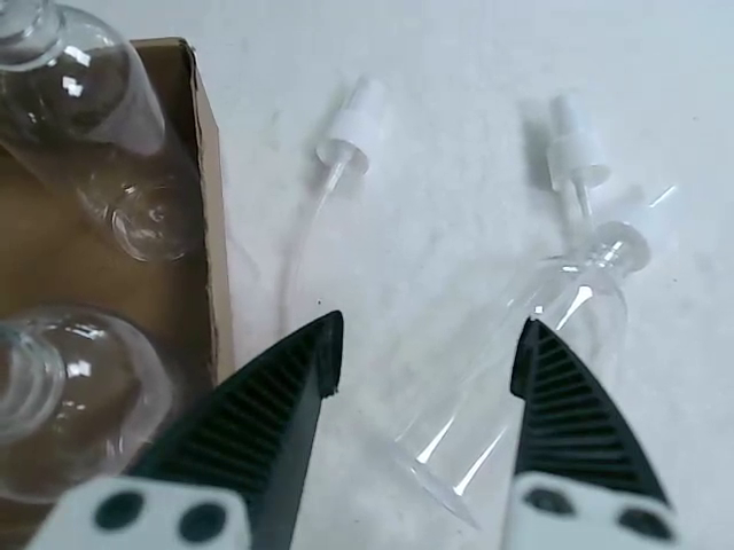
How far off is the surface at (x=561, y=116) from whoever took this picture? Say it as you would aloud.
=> Twenty-five centimetres
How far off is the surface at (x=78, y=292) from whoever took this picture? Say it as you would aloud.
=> Twenty-one centimetres
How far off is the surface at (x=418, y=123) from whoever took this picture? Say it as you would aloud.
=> Twenty-six centimetres
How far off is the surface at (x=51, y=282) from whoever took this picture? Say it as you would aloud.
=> Twenty-one centimetres
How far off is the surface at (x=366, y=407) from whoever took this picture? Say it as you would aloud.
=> Twenty centimetres
